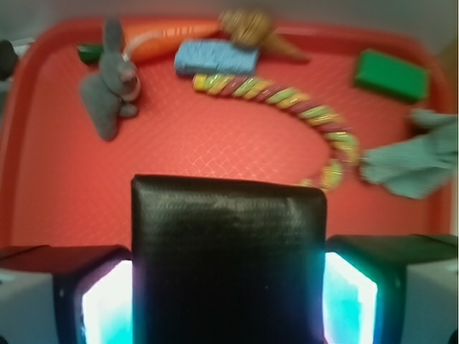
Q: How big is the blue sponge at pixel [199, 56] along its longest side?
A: 0.072 m end to end.
